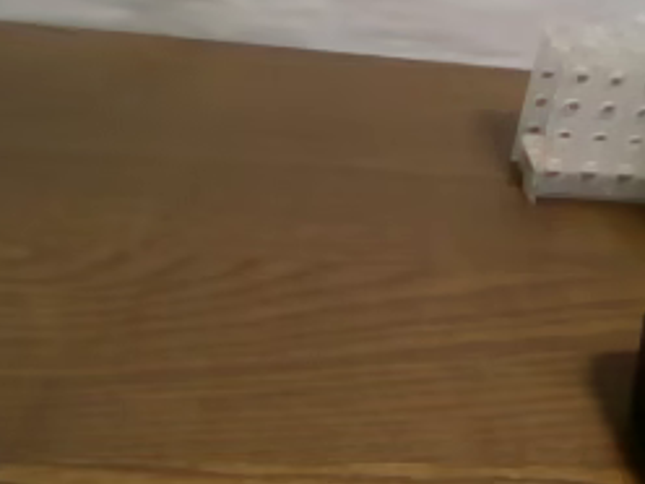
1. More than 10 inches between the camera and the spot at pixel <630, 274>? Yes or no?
Yes
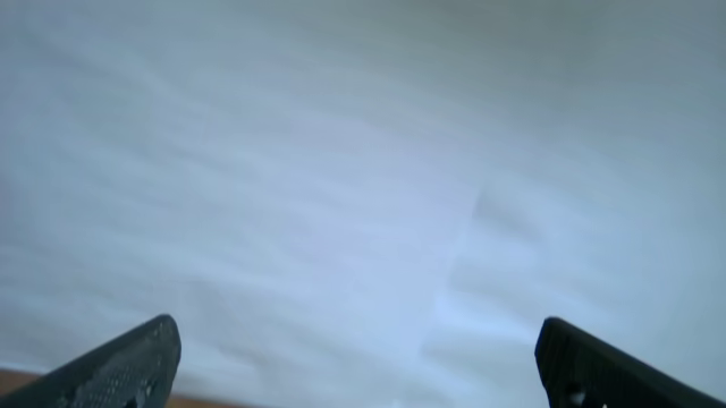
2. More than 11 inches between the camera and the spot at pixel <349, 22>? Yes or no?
Yes
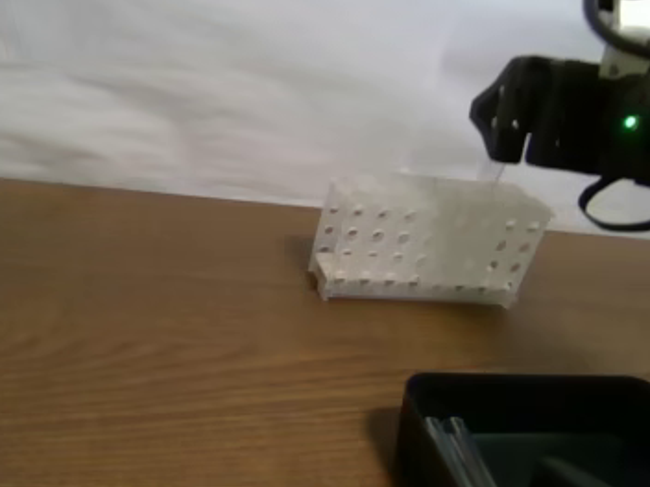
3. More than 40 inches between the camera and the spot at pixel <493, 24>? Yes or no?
No
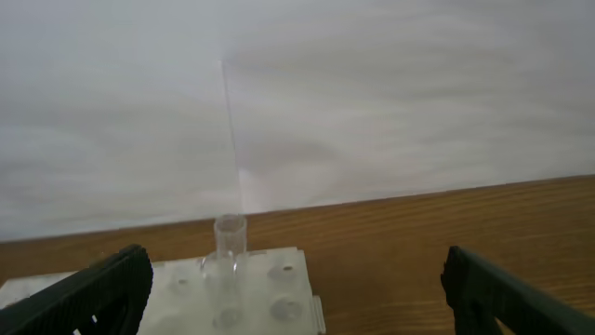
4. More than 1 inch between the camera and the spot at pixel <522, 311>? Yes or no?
Yes
